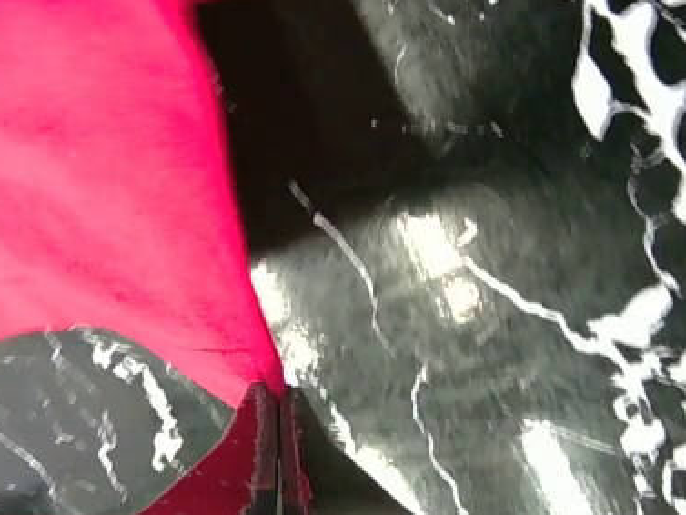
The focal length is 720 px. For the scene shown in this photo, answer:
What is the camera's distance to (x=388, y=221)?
0.574ft

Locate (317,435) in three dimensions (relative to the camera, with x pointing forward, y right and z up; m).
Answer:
(0.112, -0.004, -0.028)

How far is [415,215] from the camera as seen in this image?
0.563 feet

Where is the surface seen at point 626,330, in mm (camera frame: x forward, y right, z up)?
(169, 65, -17)

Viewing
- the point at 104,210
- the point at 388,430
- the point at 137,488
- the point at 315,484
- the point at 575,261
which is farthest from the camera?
the point at 137,488

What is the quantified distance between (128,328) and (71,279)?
22 millimetres

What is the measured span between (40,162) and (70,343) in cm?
7.8

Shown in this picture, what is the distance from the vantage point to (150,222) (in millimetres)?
185

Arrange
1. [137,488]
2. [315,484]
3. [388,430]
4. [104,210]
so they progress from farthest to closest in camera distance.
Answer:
[137,488]
[388,430]
[104,210]
[315,484]

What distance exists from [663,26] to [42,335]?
0.675 feet

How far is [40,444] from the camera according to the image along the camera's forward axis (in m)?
0.28

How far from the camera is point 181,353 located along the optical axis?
0.694ft

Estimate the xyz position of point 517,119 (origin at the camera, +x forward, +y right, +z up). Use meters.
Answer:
(0.153, 0.036, 0.028)

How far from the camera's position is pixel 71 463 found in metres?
0.28

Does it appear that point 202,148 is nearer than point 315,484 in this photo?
No

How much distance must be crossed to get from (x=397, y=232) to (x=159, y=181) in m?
0.06

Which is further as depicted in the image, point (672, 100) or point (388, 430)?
point (388, 430)

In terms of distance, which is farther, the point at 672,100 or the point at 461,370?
the point at 461,370

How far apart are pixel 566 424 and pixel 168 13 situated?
0.14 m

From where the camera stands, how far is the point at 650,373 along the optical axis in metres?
0.17

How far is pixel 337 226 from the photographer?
18.0 centimetres

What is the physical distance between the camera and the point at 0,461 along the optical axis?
29.6 centimetres

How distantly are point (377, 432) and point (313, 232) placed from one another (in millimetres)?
68
